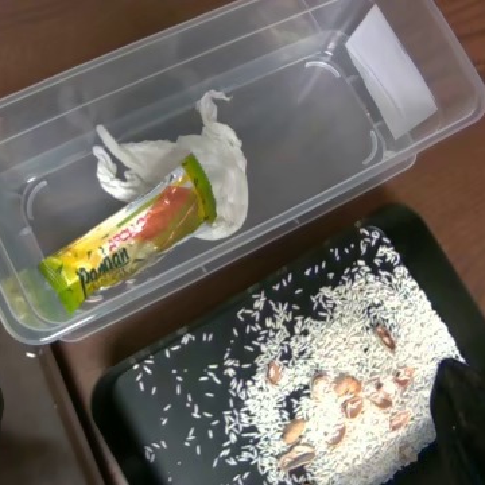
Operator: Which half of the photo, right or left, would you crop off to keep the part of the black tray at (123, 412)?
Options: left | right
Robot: right
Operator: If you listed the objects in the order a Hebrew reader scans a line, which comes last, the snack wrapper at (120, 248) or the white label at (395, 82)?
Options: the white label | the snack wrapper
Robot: the snack wrapper
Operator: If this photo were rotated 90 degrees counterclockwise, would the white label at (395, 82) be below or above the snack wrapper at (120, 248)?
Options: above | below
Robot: above
